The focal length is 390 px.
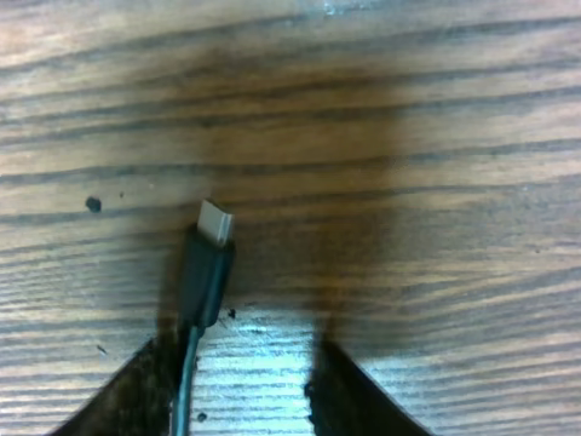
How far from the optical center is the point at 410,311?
0.305 feet

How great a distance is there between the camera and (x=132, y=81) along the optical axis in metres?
0.075

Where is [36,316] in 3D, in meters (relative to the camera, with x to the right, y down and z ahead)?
(-0.065, 0.025, 0.094)

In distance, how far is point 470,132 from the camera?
79 millimetres

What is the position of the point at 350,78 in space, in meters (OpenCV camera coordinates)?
(0.011, -0.026, 0.076)

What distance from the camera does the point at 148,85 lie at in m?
0.075

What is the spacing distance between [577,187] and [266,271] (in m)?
0.065

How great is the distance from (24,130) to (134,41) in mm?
31

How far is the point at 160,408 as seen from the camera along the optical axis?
74 millimetres

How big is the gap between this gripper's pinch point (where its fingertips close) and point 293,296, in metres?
0.020

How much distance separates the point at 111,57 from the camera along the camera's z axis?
0.073 meters

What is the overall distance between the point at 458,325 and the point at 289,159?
2.15 inches

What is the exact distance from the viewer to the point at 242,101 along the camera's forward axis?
3.02 inches

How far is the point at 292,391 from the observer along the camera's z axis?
0.101 m

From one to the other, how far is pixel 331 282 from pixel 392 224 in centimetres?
1.9

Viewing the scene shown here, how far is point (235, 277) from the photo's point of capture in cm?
9.0

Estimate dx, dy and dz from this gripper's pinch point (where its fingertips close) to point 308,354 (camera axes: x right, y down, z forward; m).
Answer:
(0.014, -0.001, 0.003)

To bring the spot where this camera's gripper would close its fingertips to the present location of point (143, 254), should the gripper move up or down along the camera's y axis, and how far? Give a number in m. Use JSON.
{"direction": "up", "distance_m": 0.026}

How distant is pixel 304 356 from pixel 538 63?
0.078 metres

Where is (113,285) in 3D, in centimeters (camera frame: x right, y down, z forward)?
(-4.3, 1.6, 9.0)

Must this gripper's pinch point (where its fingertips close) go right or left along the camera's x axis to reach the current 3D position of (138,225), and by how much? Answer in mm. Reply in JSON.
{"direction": "left", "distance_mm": 24}
